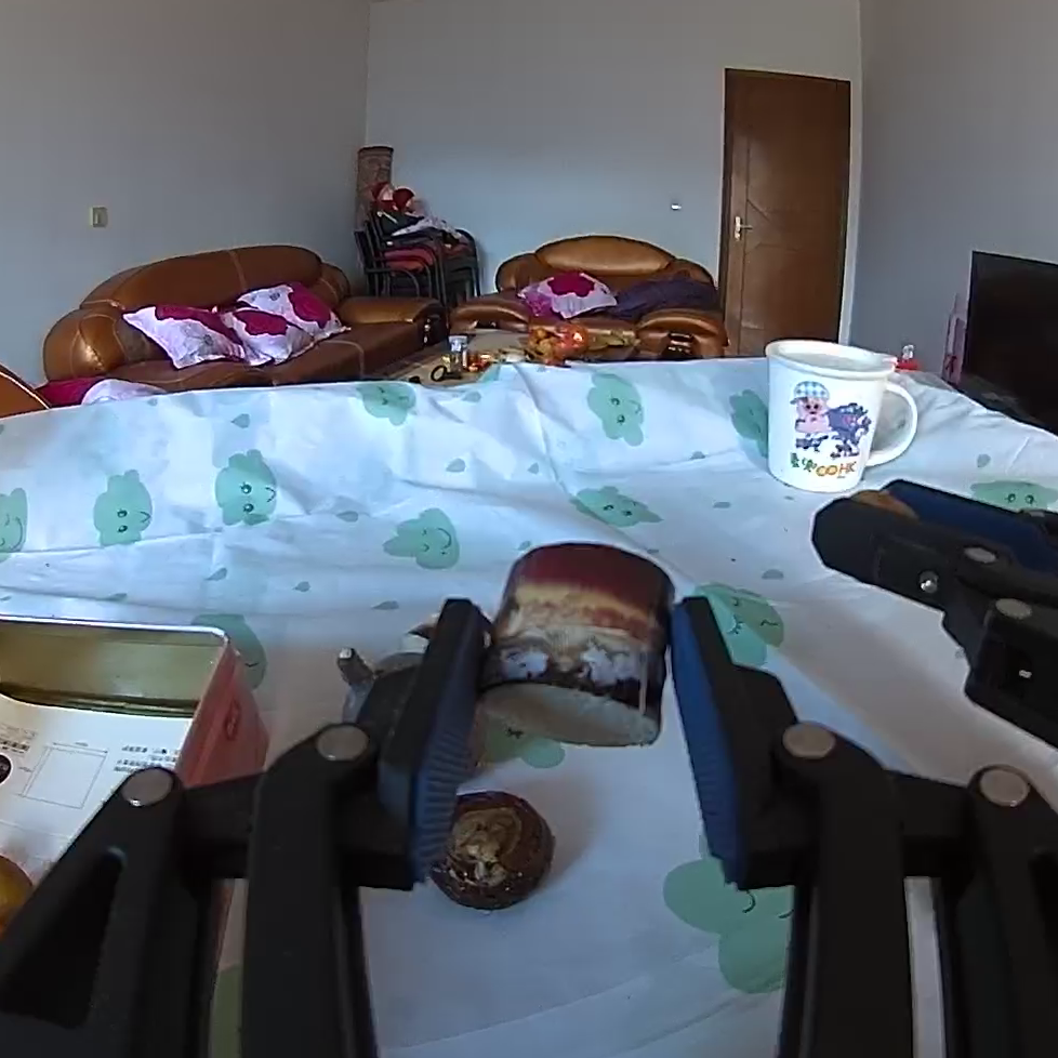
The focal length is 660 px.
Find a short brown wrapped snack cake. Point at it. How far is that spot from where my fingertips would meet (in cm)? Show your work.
Where the fingertips would meet: at (575, 622), depth ~ 13.1 cm
Short brown wrapped snack cake: at (579, 637), depth ~ 10.8 cm
Ahead = object depth - fingertip depth = 10.8 - 13.1 = -2.3 cm
Right of the fingertips ~ 0.1 cm
Down from the fingertips ~ -0.4 cm
Total distance = sqrt(ahead**2 + right**2 + down**2) = sqrt((-2.3)**2 + 0.1**2 + (-0.4)**2) = 2.3 cm
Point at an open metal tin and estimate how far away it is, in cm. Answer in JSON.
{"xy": [52, 647], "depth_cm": 19.9}
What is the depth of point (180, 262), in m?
2.591
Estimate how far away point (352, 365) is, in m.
2.819
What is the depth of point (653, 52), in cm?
391.9
